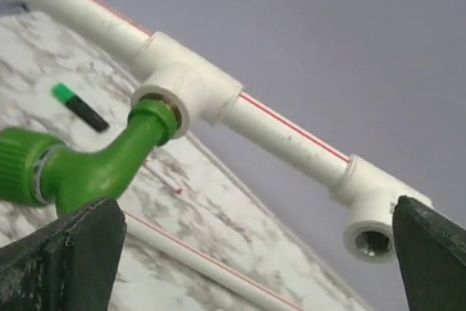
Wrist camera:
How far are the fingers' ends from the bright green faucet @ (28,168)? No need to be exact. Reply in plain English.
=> Distance from the fingertips to the bright green faucet: 14 cm.
